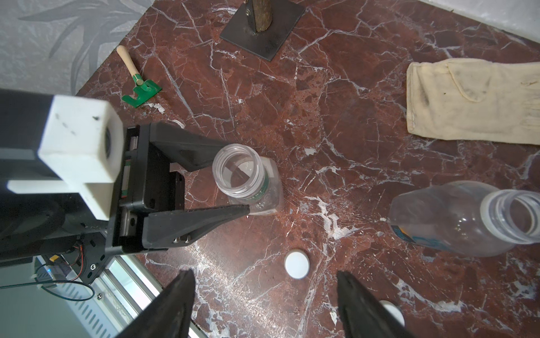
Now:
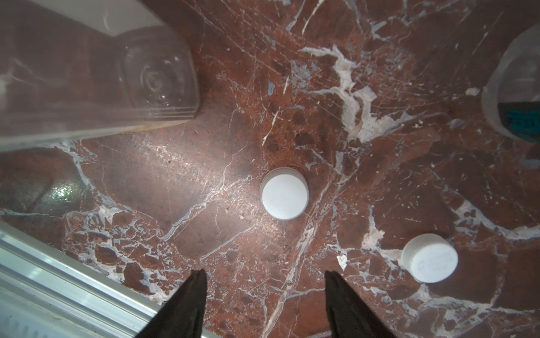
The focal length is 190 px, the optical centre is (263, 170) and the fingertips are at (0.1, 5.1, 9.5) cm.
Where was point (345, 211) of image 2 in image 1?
[331, 279]
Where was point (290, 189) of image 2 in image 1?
[299, 260]
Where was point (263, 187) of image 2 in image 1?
[285, 259]
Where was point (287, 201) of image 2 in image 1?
[298, 267]
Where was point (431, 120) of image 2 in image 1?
[367, 231]
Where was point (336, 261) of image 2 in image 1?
[330, 316]
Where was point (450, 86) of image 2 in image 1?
[372, 216]
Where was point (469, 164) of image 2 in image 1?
[394, 256]
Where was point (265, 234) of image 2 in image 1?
[286, 290]
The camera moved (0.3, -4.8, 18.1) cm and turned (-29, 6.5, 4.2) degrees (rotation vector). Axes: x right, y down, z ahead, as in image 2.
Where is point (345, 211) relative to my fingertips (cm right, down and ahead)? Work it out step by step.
Same point in image 1: (331, 279)
Lens distortion: small, but non-square pixels can throw off triangulation
Estimated depth: about 16.7 cm
Right of the camera: about 7.2 cm
Down from the camera: about 3.3 cm
Offset = (right, down, depth) - fingertips = (7.2, 3.3, 16.7) - (0.1, 5.1, 9.5) = (7.1, -1.8, 7.2) cm
If I closed now, would that point be between the fingertips? no
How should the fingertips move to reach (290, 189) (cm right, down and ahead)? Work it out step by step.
Same point in image 1: (299, 260)
Lens distortion: small, but non-square pixels can throw off triangulation
Estimated depth: about 15.3 cm
Right of the camera = (x - centre x) * depth / focal length = (290 - 263) * 15.3 / 190 = 2.2 cm
Down from the camera = (y - centre y) * depth / focal length = (189 - 170) * 15.3 / 190 = 1.5 cm
Offset = (right, down, depth) - fingertips = (2.2, 1.5, 15.3) - (0.1, 5.1, 9.5) = (2.1, -3.6, 5.8) cm
If I closed now, would that point be between the fingertips? no
